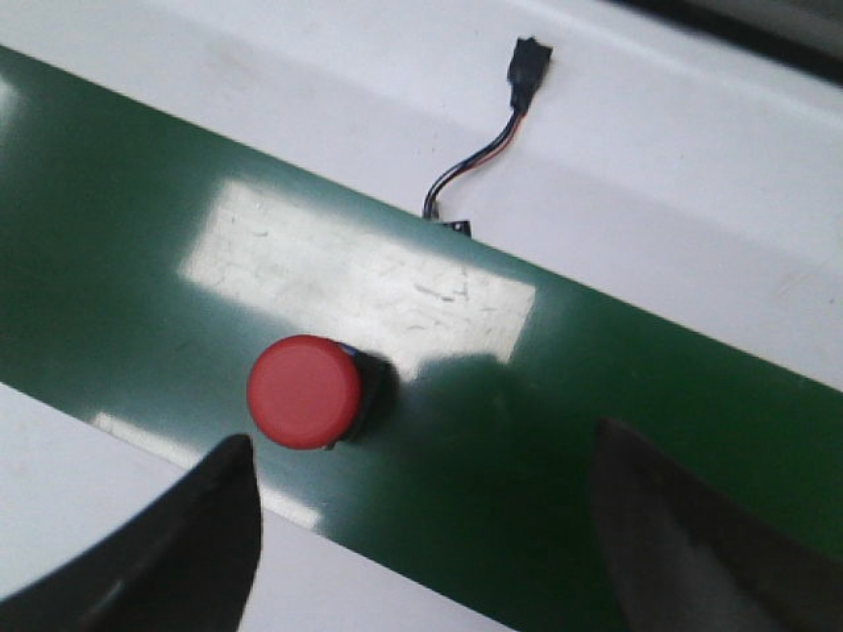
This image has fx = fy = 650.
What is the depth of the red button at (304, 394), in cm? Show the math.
True span: about 3.1 cm
Edges: (304, 336), (304, 448)
Apparent span = 448 - 336 = 112 px
Distance from the camera = focal length * true span / apparent span = 650 * 3.1 / 112 = 18.0 cm
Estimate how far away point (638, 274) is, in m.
0.352
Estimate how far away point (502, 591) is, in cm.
27.0
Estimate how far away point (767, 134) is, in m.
0.358
